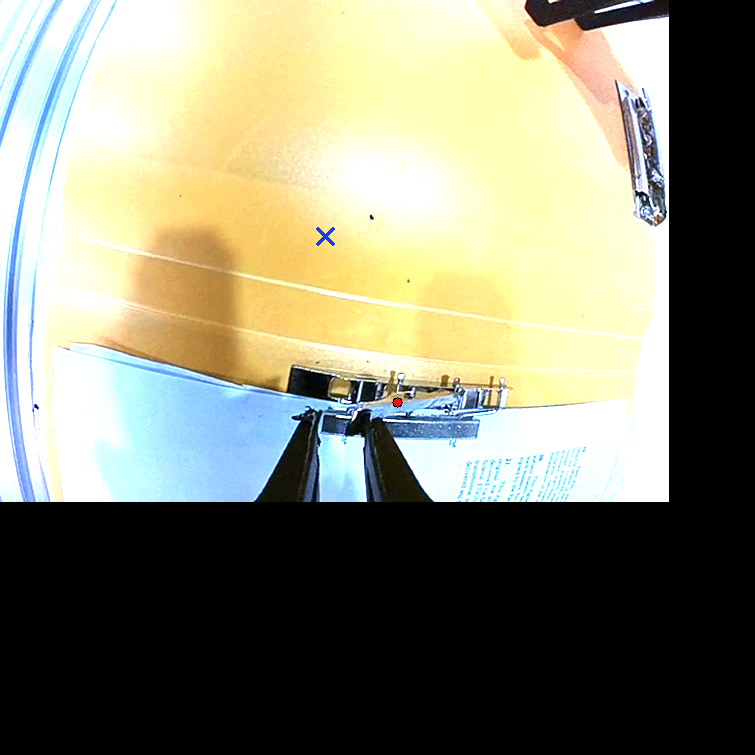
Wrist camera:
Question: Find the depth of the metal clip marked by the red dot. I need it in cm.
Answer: approx. 12.1 centimetres

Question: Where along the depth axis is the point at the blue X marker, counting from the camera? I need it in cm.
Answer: approx. 13.2 centimetres

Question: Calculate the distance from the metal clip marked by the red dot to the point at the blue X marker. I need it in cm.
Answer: approx. 6.7 centimetres

